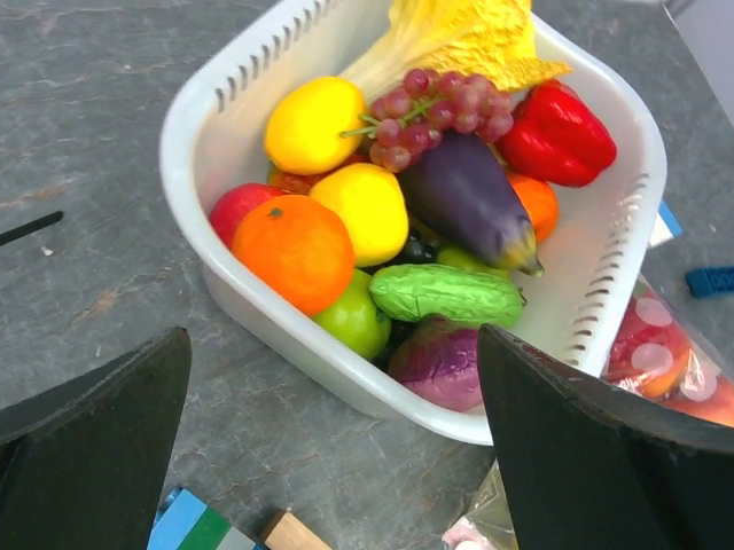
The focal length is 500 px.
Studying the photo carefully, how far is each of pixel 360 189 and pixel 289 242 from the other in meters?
0.087

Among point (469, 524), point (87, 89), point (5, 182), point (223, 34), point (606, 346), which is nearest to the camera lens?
point (469, 524)

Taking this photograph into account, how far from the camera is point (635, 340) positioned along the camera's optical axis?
0.362m

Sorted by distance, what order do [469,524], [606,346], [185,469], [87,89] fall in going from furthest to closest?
[87,89], [185,469], [606,346], [469,524]

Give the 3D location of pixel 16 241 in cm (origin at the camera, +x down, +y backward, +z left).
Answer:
(-2.5, -34.3, 25.5)

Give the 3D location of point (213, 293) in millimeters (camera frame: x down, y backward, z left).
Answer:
(14, -363, 114)

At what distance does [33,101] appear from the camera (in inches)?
15.13

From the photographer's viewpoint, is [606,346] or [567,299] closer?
[606,346]

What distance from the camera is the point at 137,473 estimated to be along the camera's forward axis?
10.7cm

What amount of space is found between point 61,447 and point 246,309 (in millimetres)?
272

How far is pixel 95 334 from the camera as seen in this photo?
0.341m

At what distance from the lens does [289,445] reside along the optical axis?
1.186 feet

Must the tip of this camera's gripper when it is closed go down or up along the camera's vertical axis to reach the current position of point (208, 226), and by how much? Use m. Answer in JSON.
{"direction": "up", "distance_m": 0.044}

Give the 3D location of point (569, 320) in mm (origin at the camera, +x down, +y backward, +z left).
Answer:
(30, -332, -132)

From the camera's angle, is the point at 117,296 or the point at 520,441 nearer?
the point at 520,441

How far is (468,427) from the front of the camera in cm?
25.5

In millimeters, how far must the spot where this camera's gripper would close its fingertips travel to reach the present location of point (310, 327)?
105

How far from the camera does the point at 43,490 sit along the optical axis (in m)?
0.072

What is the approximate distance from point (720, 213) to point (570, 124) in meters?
0.402

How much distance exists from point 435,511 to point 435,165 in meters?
0.261

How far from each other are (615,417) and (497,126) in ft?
1.007

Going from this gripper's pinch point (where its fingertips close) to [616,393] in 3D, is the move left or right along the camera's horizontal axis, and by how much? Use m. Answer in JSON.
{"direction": "right", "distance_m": 0.058}

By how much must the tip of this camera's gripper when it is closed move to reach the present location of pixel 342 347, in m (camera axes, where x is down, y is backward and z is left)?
(0.019, -0.108, 0.002)

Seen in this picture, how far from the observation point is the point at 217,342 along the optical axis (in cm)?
36.9

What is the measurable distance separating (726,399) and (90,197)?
1.601 ft

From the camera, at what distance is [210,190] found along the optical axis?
1.023 ft

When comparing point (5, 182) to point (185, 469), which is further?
point (5, 182)
